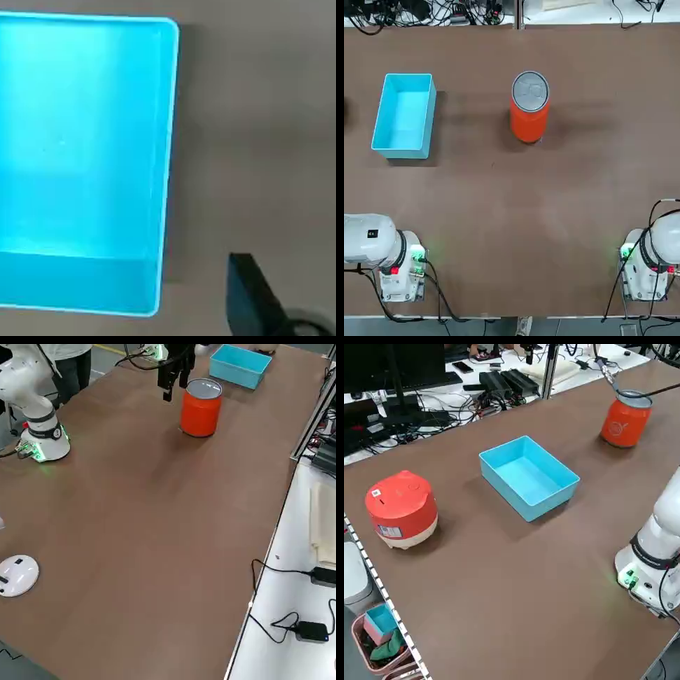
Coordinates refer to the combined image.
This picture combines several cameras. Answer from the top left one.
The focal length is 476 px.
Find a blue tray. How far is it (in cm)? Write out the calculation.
Pixel: (50, 163)
Edges: (43, 309), (55, 15)
Apparent size = √((55 − 43)² + (309 − 15)²) = 294 px
Real size ≈ 33.4 cm
Depth = focal length × real size / apparent size = 476 × 33.4 / 294 = 54.1 cm
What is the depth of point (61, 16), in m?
0.458
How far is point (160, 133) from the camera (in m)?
0.534
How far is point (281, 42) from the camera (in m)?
0.548
